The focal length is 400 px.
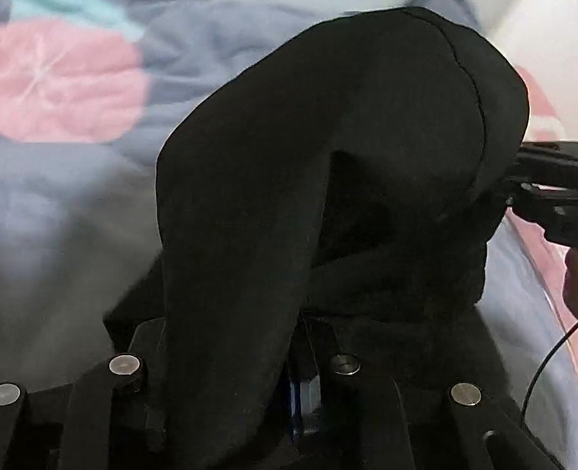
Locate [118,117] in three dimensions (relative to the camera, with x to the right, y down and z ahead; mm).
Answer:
(-153, -105, 326)

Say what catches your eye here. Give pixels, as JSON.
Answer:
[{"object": "black garment", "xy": [336, 156]}]

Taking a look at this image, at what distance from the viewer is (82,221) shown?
0.259 metres

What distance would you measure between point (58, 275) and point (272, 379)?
0.692ft

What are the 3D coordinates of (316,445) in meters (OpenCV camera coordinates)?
(0.007, 0.046, 0.079)

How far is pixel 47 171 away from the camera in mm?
260

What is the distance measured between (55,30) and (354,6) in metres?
0.625

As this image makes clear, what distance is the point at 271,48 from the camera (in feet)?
1.610

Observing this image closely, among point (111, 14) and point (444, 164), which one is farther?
point (111, 14)

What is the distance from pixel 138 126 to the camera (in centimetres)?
33.4

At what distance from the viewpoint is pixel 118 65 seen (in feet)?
1.143

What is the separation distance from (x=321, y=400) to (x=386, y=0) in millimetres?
899

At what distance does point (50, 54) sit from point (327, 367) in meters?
0.377

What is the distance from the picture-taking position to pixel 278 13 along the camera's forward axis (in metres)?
0.527

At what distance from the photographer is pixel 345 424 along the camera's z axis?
7.6cm

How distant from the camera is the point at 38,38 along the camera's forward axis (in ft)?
0.982

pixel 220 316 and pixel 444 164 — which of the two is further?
pixel 444 164

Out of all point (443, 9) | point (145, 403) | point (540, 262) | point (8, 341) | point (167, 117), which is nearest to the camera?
point (145, 403)
